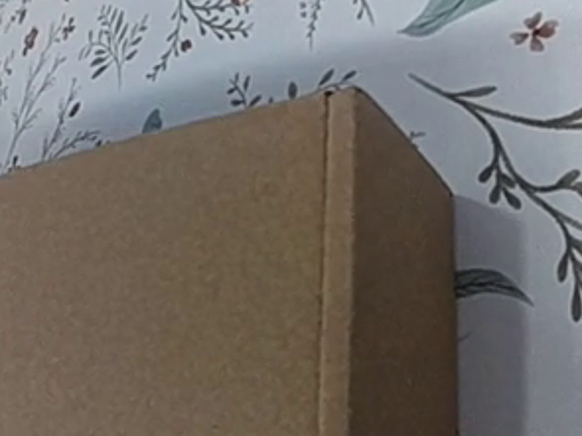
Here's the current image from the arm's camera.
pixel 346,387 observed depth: 0.10 metres.
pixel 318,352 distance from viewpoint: 0.10 metres.
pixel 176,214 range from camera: 0.13 metres.
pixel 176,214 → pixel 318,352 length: 0.04 metres.
